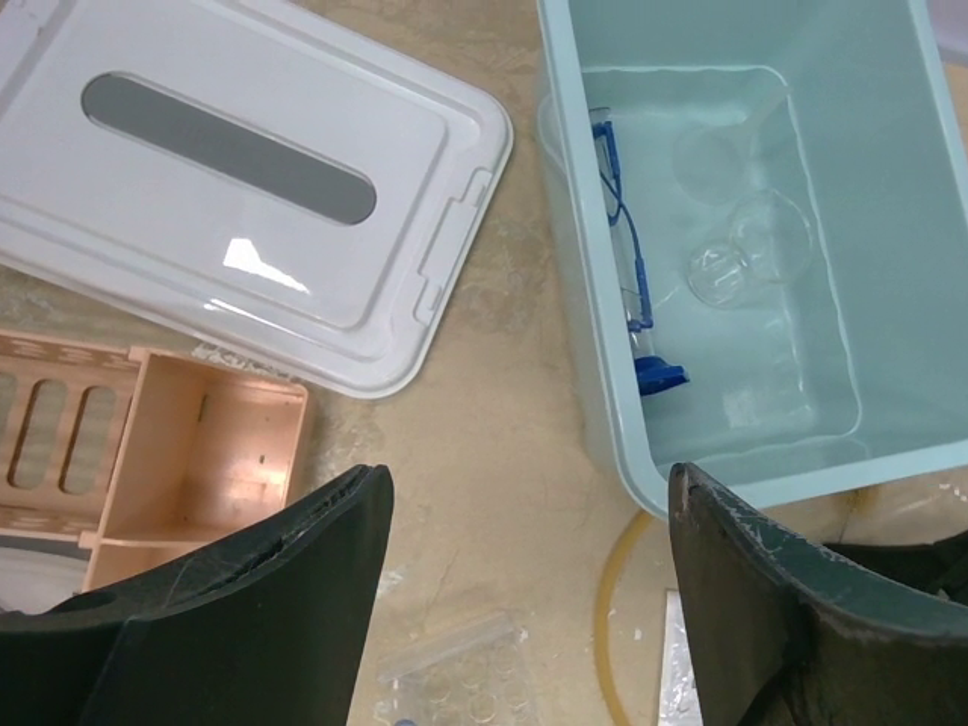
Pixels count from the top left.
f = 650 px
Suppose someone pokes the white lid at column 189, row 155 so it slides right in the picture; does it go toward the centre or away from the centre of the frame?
Toward the centre

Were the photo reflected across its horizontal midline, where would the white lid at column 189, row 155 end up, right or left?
Left

